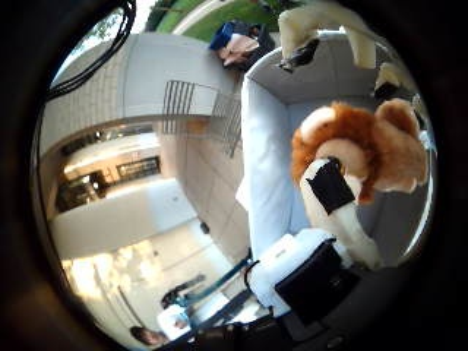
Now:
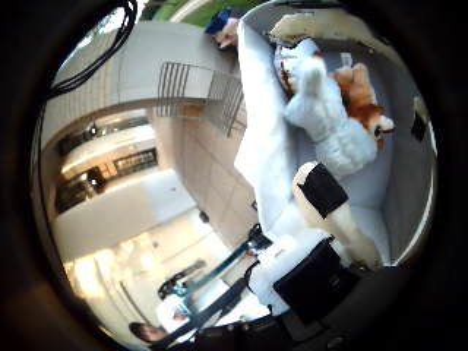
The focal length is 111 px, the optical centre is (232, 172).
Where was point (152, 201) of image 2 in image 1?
[154, 209]
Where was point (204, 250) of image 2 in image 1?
[204, 262]
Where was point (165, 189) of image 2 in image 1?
[167, 198]
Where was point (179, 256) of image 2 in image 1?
[178, 266]
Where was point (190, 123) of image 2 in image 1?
[194, 136]
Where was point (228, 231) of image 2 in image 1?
[228, 243]
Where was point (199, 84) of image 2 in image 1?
[203, 102]
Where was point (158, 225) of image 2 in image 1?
[159, 234]
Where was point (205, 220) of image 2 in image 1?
[206, 231]
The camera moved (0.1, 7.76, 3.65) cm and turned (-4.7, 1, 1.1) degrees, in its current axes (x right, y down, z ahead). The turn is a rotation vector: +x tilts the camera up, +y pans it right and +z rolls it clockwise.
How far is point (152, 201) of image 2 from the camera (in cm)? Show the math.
Same point in image 1: (154, 209)
Lens distortion: too large to triangulate
Estimated depth ≈ 287.6 cm
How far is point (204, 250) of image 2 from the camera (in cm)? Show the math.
Same point in image 1: (204, 262)
Lens distortion: too large to triangulate
Estimated depth ≈ 246.0 cm
